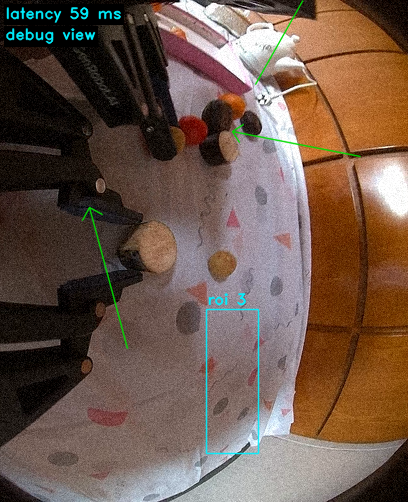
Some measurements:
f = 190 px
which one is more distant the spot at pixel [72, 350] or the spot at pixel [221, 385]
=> The spot at pixel [221, 385].
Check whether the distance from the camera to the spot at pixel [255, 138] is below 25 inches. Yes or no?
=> Yes.
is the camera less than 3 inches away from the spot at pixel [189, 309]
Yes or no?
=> No.
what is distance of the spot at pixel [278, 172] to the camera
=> About 10.7 inches.
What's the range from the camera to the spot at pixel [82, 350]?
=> About 2.7 inches.
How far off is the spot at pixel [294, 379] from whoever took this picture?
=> About 12.9 inches.
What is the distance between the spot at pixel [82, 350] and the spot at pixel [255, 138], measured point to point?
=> About 13.5 inches.
